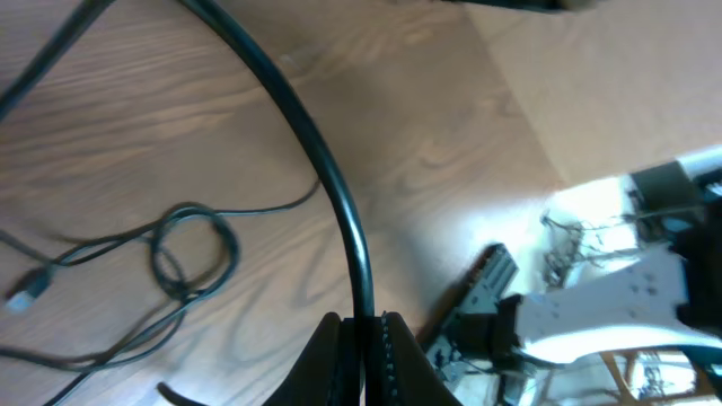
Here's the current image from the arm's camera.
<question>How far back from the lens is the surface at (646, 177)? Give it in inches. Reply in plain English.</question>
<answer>Around 132.7 in.</answer>
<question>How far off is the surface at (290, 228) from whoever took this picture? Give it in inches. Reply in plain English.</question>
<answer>It's about 17.3 in away.</answer>
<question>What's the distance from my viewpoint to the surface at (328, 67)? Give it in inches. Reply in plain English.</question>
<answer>Approximately 21.2 in.</answer>
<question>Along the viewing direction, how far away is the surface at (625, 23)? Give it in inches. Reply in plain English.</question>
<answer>26.7 in from the camera.</answer>
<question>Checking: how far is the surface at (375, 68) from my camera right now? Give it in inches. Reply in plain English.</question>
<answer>The surface at (375, 68) sits about 23.5 in away.</answer>
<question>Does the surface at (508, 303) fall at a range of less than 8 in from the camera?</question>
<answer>no</answer>
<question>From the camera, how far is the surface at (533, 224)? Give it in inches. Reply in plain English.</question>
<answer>Depth: 30.2 in.</answer>
